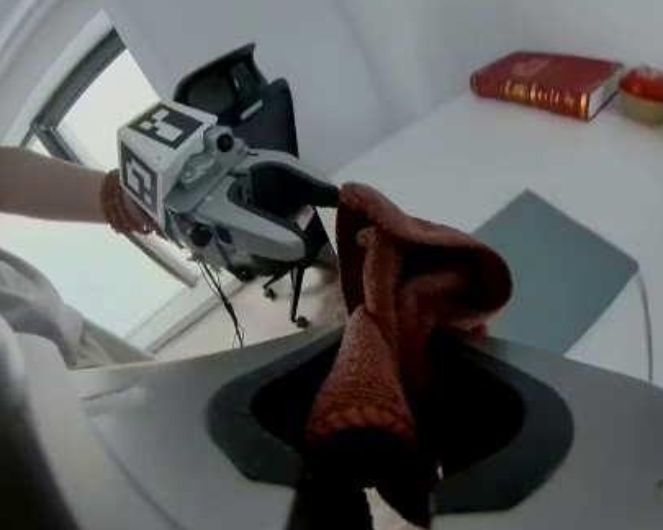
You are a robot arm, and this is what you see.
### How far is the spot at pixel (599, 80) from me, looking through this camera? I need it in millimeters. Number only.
167

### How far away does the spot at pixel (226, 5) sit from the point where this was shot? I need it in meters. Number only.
0.78

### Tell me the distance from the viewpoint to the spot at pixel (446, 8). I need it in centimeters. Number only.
41

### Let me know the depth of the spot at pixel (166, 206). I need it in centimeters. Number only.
19

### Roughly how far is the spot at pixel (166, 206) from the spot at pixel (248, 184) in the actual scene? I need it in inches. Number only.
3

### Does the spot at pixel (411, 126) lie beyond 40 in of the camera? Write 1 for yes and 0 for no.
0

